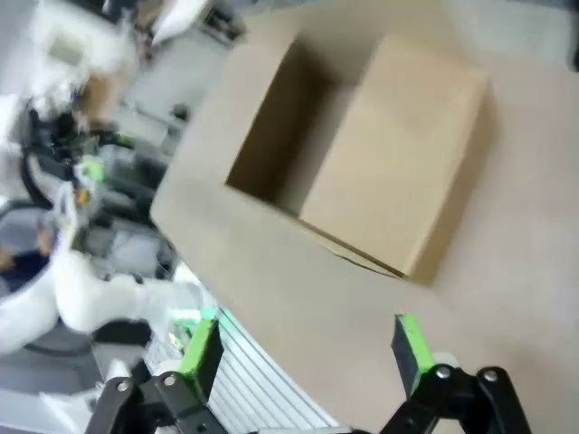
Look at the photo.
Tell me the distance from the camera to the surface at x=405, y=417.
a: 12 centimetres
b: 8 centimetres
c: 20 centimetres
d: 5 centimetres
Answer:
b
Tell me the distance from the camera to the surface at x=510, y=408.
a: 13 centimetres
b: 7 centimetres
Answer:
b
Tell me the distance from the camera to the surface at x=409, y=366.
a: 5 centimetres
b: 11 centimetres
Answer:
b
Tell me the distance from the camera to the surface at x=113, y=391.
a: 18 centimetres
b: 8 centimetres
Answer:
b
